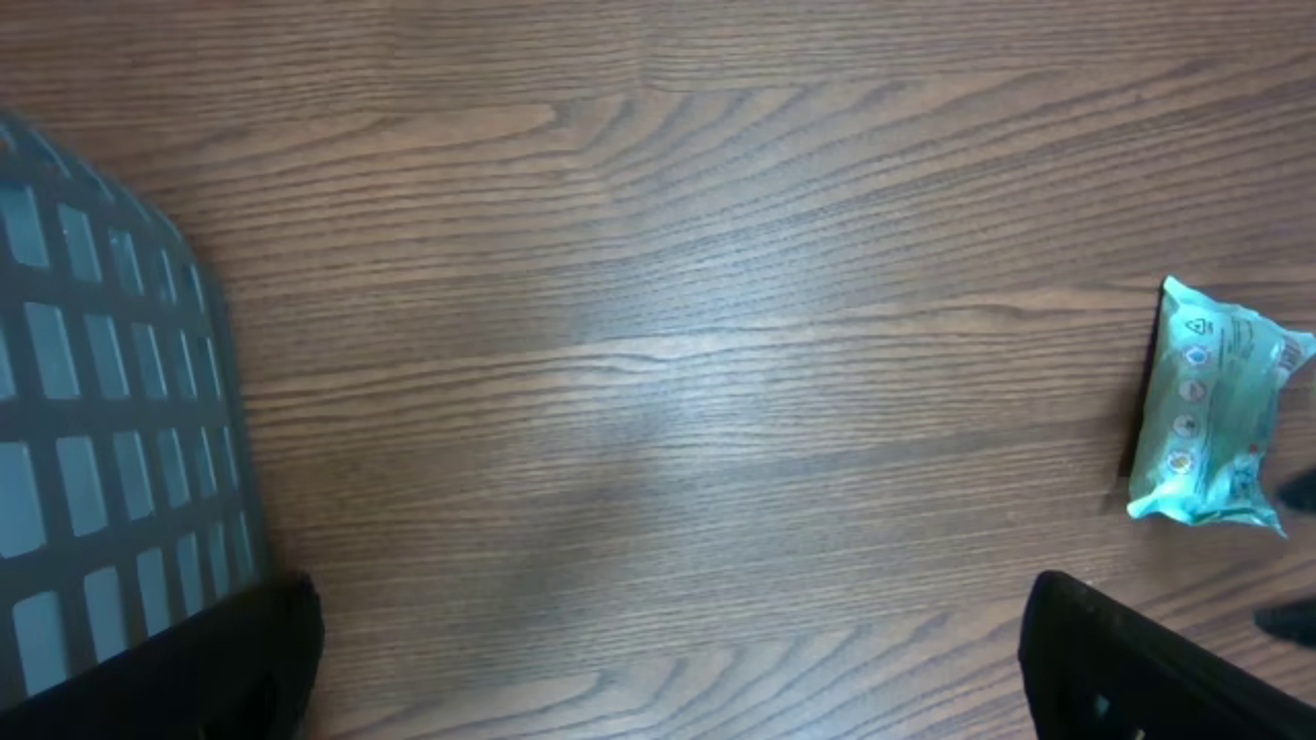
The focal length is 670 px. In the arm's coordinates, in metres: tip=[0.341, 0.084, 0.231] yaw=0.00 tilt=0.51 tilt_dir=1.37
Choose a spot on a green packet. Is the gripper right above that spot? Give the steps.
Green packet: pixel (1230, 356)
Going straight down, the gripper lands at: (604, 462)
Error right in the picture: about 0.331 m
Error up in the picture: about 0.056 m
Picture right, in the arm's axes = (cos(yaw), sin(yaw)) = (cos(0.00), sin(0.00)) = (1.000, 0.000)
Picture up, in the arm's axes = (-sin(yaw), cos(yaw)) = (0.000, 1.000)
Move = error right * picture right + error up * picture up = 0.331 * (1.000, 0.000) + 0.056 * (0.000, 1.000) = (0.331, 0.056) m
Goal = tip + move = (0.341, 0.084) + (0.331, 0.056) = (0.672, 0.140) m
Distance to move = sqrt(0.331^2 + 0.056^2) = 0.336 m
Lined up (within 0.02 m)? 0.336 >= 0.02, so no
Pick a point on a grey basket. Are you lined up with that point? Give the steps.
Grey basket: pixel (130, 504)
Going straight down, the gripper lands at: (604, 462)
Error right in the picture: about -0.146 m
Error up in the picture: about -0.003 m
Picture right, in the arm's axes = (cos(yaw), sin(yaw)) = (cos(0.00), sin(0.00)) = (1.000, 0.000)
Picture up, in the arm's axes = (-sin(yaw), cos(yaw)) = (0.000, 1.000)
Move = error right * picture right + error up * picture up = -0.146 * (1.000, 0.000) + (-0.003) * (0.000, 1.000) = (-0.146, -0.003) m
Goal = tip + move = (0.341, 0.084) + (-0.146, -0.003) = (0.195, 0.081) m
Distance to move = sqrt((-0.146)^2 + (-0.003)^2) = 0.146 m
Lined up (within 0.02 m)? 0.146 >= 0.02, so no
